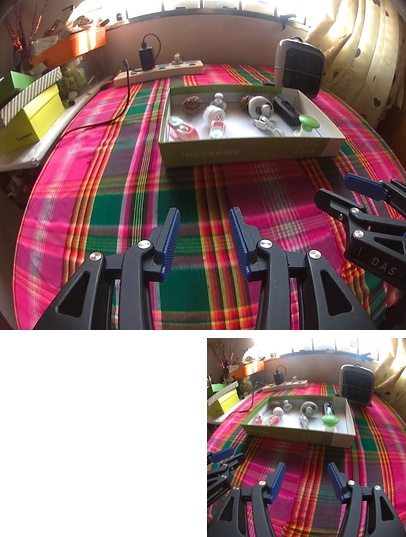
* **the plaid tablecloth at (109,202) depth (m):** 0.151
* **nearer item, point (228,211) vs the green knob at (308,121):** point (228,211)
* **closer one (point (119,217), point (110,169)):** point (119,217)
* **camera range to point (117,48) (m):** 0.454
